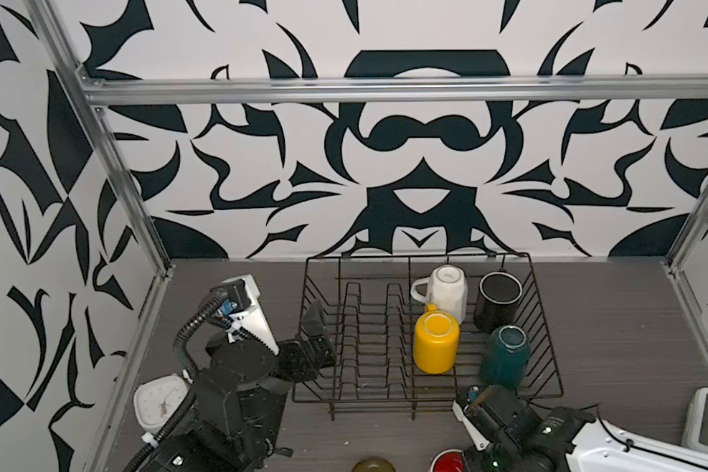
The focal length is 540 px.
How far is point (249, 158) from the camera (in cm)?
107.7
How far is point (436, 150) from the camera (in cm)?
107.1
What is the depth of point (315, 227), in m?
1.212
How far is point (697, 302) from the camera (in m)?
1.215
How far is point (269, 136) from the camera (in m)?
1.028
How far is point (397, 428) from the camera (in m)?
0.973
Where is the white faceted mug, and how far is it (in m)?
(447, 285), 1.012 m
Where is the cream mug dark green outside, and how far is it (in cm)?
(508, 346), 92.1 cm
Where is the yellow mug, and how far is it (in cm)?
(437, 331), 95.8 cm
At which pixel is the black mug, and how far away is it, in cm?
(500, 293), 101.8 cm
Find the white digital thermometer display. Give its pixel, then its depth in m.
(707, 417), 0.933 m
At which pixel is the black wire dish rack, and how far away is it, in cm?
(431, 327), 96.0 cm
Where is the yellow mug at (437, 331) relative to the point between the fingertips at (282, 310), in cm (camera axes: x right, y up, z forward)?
21.6, -3.4, 26.4
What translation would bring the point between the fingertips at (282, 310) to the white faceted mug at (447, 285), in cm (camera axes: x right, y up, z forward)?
23.9, 5.1, 31.9
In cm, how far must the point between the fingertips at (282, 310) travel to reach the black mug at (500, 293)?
47.0
